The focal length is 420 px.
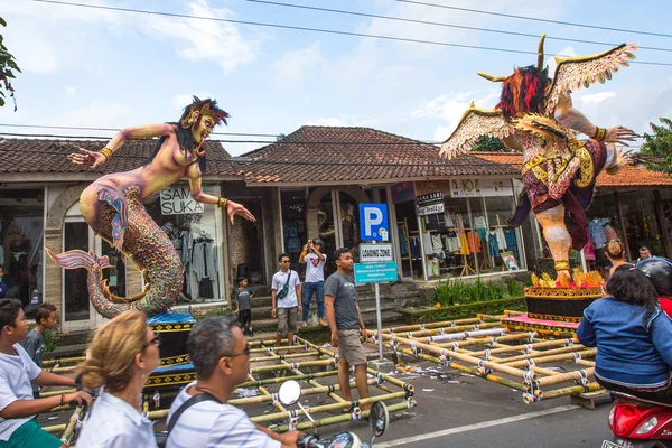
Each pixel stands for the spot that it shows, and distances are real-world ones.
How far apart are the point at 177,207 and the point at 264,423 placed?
23.5ft

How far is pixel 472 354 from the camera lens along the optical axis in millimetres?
5172

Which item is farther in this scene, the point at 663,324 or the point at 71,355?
the point at 71,355

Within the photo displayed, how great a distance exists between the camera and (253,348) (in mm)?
7102

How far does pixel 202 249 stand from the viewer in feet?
34.2

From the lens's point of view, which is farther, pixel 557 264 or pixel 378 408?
pixel 557 264

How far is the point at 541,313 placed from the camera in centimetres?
702

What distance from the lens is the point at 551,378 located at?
13.2ft

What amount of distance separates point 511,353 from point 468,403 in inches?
99.8

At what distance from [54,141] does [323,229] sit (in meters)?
8.04

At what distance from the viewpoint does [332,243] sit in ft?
40.1

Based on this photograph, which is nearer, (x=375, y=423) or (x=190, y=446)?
(x=190, y=446)

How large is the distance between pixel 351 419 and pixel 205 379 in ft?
7.67

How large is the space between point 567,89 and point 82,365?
23.6 feet

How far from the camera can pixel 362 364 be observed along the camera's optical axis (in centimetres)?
431

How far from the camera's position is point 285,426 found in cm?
359

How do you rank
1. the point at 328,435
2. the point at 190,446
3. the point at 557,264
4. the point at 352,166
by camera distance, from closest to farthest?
the point at 190,446, the point at 328,435, the point at 557,264, the point at 352,166

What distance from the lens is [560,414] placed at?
4199 mm

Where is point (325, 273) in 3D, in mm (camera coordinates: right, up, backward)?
(-311, -1458, -12336)

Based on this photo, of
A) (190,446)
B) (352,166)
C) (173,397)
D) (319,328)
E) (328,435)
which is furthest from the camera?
(352,166)

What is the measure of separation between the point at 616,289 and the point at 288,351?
17.5 feet

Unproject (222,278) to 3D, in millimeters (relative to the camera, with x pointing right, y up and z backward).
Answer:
(-2793, -1335, -10359)

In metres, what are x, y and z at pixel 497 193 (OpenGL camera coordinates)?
(4.90, 0.93, -12.77)
